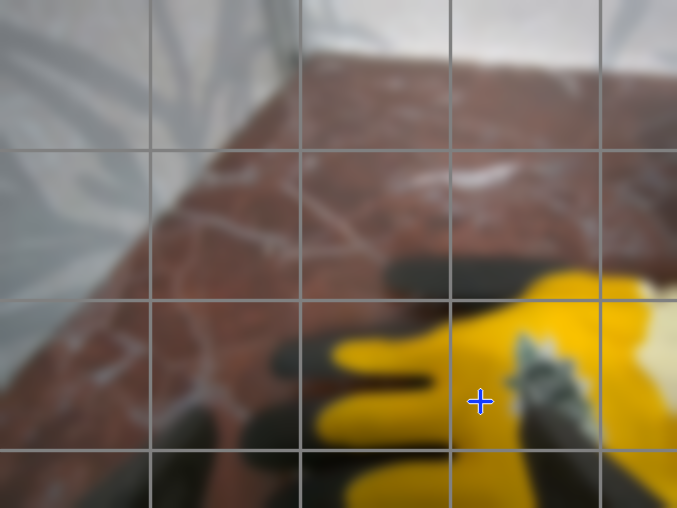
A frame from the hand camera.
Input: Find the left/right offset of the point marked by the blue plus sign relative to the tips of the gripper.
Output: right: 45 millimeters
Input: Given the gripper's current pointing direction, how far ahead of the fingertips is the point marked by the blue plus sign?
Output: 24 millimeters
